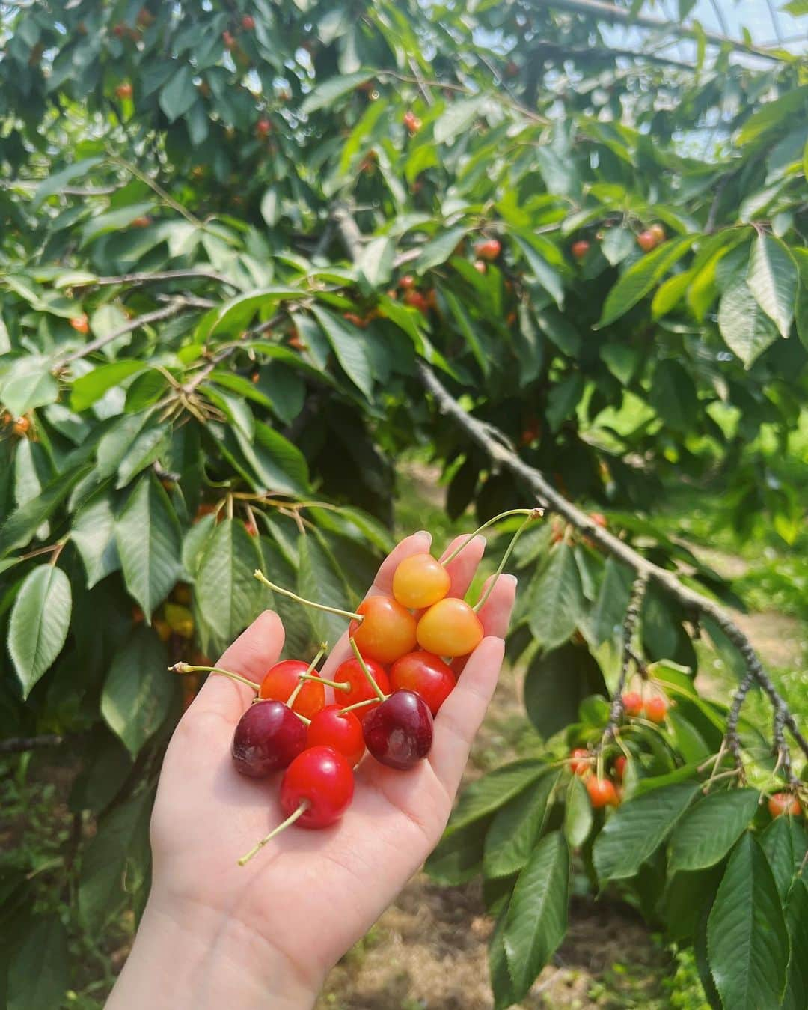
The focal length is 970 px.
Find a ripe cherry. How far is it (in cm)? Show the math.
Location: (399, 731)
Opposite edges: (388, 767), (411, 691)
Size in pixels = sqrt((411 - 388)^2 + (767 - 691)^2) = 79 px
Actual size ≈ 2.2 cm
Depth = focal length * actual size / size in pixels = 970 * 2.2 / 79 = 27.0 cm
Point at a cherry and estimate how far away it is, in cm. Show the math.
Location: (318, 787)
Opposite edges: (304, 826), (331, 747)
Size in pixels = sqrt((331 - 304)^2 + (826 - 747)^2) = 83 px
Actual size ≈ 2.3 cm
Depth = focal length * actual size / size in pixels = 970 * 2.3 / 83 = 26.9 cm
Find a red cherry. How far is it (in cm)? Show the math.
Location: (266, 738)
Opposite edges: (239, 770), (290, 709)
Size in pixels = sqrt((290 - 239)^2 + (770 - 709)^2) = 80 px
Actual size ≈ 2.3 cm
Depth = focal length * actual size / size in pixels = 970 * 2.3 / 80 = 27.9 cm
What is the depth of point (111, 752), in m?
0.345
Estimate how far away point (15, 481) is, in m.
0.318
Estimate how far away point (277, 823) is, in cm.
27.8
